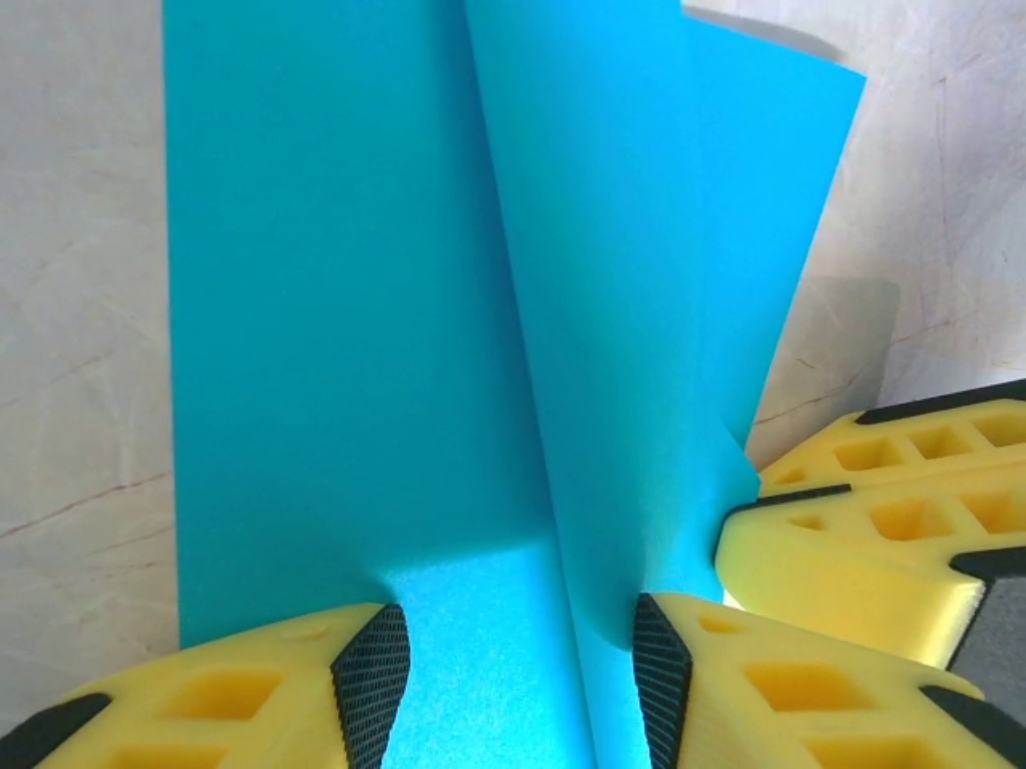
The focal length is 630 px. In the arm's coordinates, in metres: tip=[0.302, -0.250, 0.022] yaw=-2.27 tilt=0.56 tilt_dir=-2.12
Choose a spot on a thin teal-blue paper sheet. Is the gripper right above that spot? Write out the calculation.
Thin teal-blue paper sheet: at (489, 241)
Where the gripper would land: (490, 603)
Offset right in the picture ≈ 0.001 m
Offset up in the picture ≈ 0.055 m
Picture right, in the arm's axes = (cos(yaw), sin(yaw)) = (cos(-2.27), sin(-2.27)) = (-0.644, -0.765)
Picture up, in the arm's axes = (-sin(yaw), cos(yaw)) = (0.765, -0.644)
Move = offset right · picture right + offset up · picture up = 0.001 · (-0.644, -0.765) + 0.055 · (0.765, -0.644) = (0.041, -0.036) m
Goal = tip + move = (0.302, -0.250) + (0.041, -0.036) = (0.343, -0.286) m
Distance to move = √(0.041² + (-0.036)²) = 0.055 m
Lined up (within 0.02 m)? 0.055 ≥ 0.02, so no
